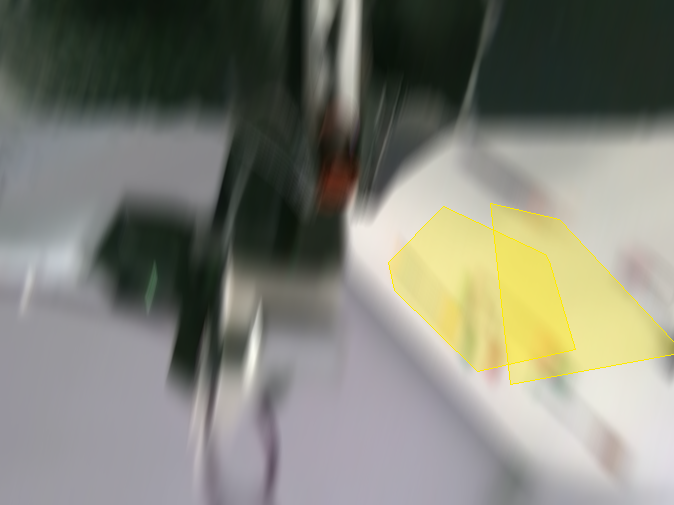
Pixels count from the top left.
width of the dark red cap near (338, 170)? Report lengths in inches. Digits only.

0.5

